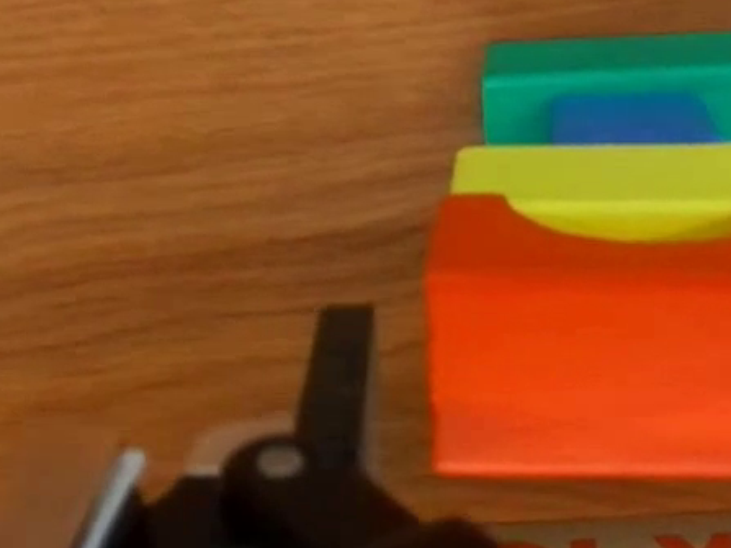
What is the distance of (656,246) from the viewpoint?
0.158m

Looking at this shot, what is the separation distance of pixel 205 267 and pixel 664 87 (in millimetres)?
118

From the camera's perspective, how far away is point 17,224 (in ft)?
0.942

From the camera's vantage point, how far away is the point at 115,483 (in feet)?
0.389

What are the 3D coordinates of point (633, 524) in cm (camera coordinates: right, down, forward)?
(6.8, 6.3, 30.0)

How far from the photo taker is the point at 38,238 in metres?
0.288

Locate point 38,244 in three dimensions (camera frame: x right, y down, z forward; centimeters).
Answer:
(-7.6, -0.7, 28.8)

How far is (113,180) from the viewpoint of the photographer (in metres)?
0.279

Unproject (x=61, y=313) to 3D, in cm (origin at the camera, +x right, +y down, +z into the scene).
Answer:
(-7.2, 0.9, 29.5)

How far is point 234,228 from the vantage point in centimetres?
28.0

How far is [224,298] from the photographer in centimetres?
28.7

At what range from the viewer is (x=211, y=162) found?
0.898ft

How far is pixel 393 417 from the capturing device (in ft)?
0.959

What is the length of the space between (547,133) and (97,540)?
13.8 centimetres

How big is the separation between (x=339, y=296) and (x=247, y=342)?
0.085 feet
